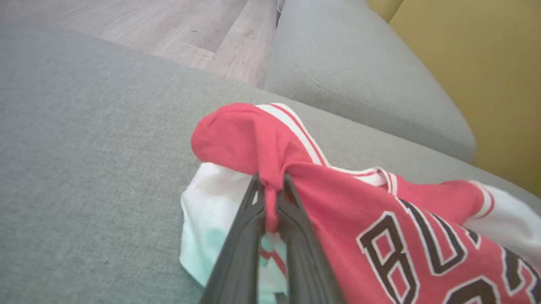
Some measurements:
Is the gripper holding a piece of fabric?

Yes, it is.

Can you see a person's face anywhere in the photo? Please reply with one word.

No

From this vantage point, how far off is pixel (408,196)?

0.179 m

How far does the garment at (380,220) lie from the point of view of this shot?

0.113 m

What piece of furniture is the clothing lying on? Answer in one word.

Sofa

